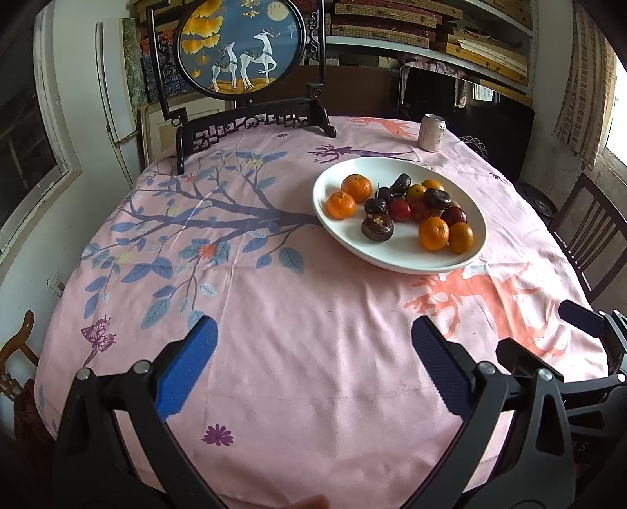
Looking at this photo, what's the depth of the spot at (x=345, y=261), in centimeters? 28.0
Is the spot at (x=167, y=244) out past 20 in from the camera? No
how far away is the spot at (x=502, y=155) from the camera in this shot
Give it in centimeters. 120.7
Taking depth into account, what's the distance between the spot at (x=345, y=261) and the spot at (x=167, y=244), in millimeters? 249
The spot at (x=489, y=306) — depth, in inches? 8.9
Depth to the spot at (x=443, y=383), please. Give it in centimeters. 7.5
